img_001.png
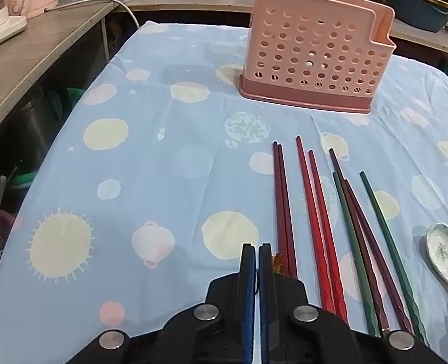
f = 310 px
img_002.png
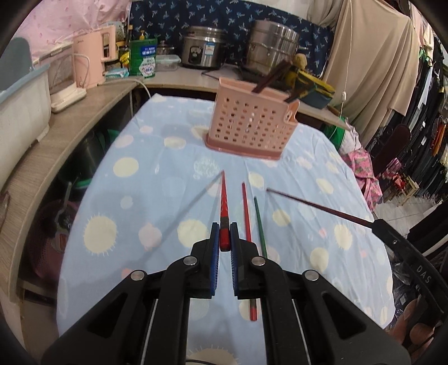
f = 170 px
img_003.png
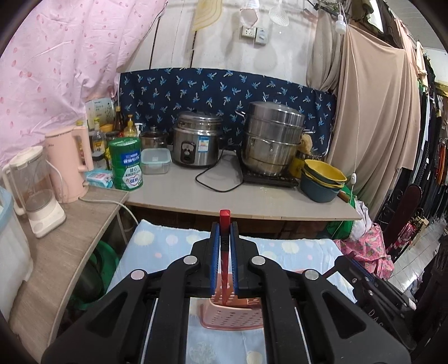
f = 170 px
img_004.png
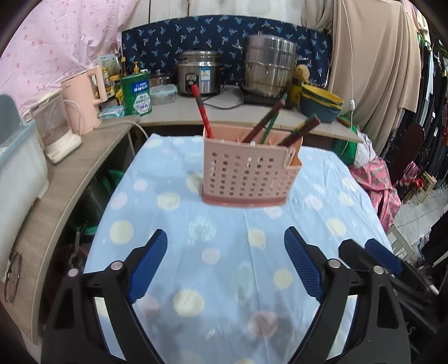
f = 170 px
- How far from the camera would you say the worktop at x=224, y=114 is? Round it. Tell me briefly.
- It's roughly 65 cm from the lens.
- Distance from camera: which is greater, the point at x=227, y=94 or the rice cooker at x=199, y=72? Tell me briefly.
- The point at x=227, y=94, I'd say.
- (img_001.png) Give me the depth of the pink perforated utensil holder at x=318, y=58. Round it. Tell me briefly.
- 32 cm, roughly.
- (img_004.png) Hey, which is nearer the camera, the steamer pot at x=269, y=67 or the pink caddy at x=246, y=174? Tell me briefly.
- The pink caddy, it seems.
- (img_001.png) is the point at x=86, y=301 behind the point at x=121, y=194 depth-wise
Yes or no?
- no
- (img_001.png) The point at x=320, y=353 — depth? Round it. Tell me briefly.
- The camera is 6 cm from the point at x=320, y=353.
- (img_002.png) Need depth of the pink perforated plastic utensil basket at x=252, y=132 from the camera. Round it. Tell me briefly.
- About 34 cm from the camera.
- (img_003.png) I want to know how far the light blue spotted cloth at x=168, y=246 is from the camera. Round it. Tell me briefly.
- 42 cm.
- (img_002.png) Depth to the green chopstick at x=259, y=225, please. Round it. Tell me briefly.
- Its depth is about 27 cm.
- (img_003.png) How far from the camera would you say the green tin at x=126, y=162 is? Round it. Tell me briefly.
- Roughly 53 cm.
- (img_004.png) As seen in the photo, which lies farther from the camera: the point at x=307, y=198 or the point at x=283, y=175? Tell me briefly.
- It's the point at x=307, y=198.
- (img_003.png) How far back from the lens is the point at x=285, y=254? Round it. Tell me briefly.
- Roughly 46 cm from the viewpoint.
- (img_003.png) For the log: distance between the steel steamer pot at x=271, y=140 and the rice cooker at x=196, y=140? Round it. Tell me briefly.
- Straight line: 33 cm.
